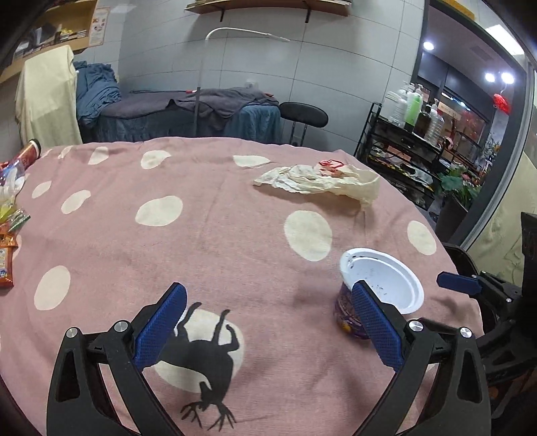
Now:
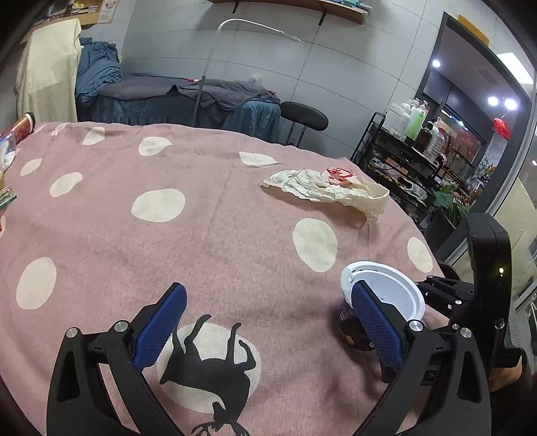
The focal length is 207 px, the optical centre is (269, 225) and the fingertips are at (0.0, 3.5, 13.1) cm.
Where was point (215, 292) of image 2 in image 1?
[206, 282]
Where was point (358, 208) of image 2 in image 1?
[351, 196]
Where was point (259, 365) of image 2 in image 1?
[242, 347]
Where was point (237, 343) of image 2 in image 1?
[224, 327]
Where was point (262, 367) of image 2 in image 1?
[246, 349]
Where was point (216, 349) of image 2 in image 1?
[203, 331]
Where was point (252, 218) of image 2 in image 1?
[243, 215]
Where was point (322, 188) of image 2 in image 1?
[311, 180]
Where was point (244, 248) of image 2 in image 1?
[235, 242]
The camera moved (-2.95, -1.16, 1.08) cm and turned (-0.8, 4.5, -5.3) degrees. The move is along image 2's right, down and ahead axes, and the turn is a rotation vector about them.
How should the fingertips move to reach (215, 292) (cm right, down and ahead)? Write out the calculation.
Same point in image 1: (206, 282)
Lens distortion: small
With the camera's turn undone = (206, 282) rotated by (0.8, -4.5, 5.3) degrees = (183, 274)
Shift in x = 183 - 215 = -32 px
Pixels from centre = 183 - 269 = -86 px
Depth = (focal length · move right - pixels from centre · move ahead) / shift = (207 · (-2.95) - (-86) · 1.08) / (-32) = (-610.65 - (-92.88)) / (-32) = -517.77 / (-32) = 16.2 cm
Right of the camera ≈ -4.5 cm
Down from the camera ≈ 5.6 cm
Offset = (right, down, depth) - fingertips = (-4.5, 5.6, 16.2) - (0.0, 3.5, 13.1) = (-4.5, 2.1, 3.1) cm
Between the fingers? no
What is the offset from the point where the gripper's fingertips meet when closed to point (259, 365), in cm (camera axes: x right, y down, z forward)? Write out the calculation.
Same point in image 1: (242, 347)
Lens distortion: too large to triangulate
Depth ≈ 11.3 cm
Right of the camera ≈ -0.7 cm
Down from the camera ≈ 9.3 cm
Offset = (right, down, depth) - fingertips = (-0.7, 9.3, 11.3) - (0.0, 3.5, 13.1) = (-0.7, 5.8, -1.8) cm
Between the fingers? no
